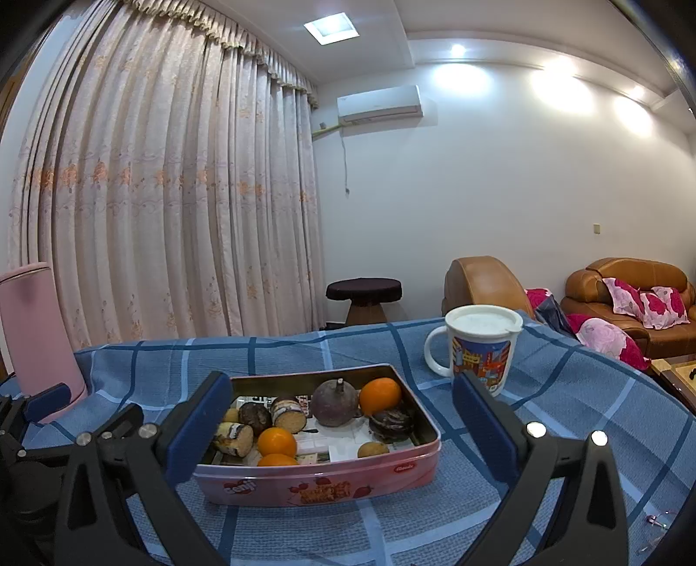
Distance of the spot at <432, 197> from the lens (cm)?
222 cm.
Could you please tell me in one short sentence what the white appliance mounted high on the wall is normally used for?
It is normally used to cool or heat the air in a room.
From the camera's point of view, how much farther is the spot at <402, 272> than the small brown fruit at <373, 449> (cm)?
230 cm.
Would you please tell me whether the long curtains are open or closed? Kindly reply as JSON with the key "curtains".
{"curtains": "closed"}
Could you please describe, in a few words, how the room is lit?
Brightly lit by ceiling lights
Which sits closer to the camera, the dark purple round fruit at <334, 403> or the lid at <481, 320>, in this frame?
The dark purple round fruit.
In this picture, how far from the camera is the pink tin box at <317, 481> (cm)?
16 cm.
